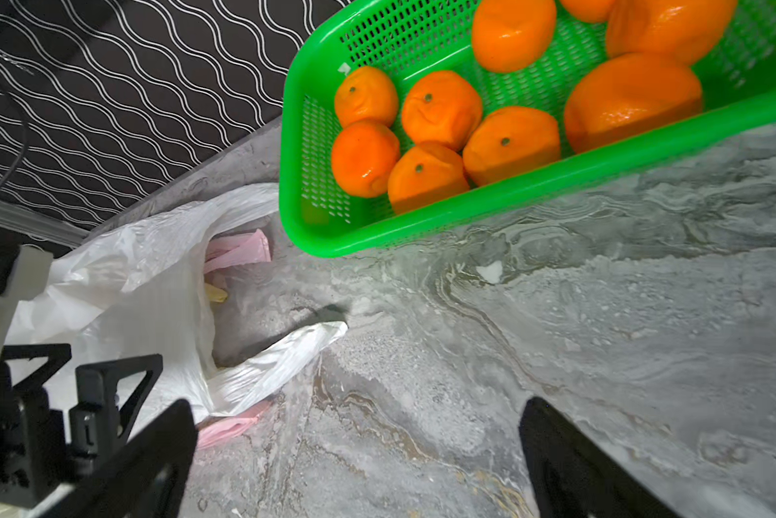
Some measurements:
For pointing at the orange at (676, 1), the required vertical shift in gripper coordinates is up.
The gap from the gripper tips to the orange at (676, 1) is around 12 in.
